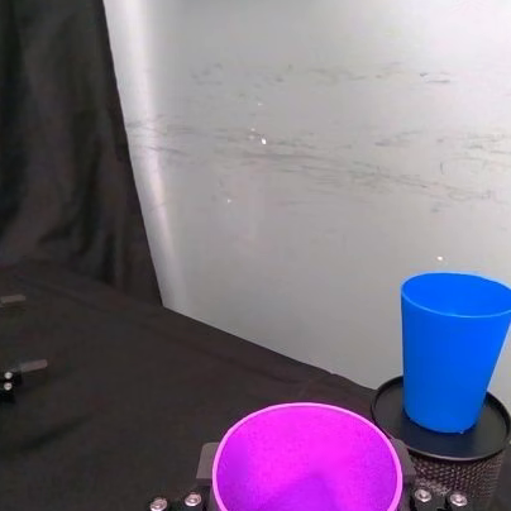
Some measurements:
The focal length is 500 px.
The width of the blue cup at (474,305) is 5.1 cm.
At its longest, the blue cup at (474,305) measures roughly 9.5 cm.
A string stretched from the purple cup at (306,473) to the blue cup at (474,305) would measure 18.5 cm.
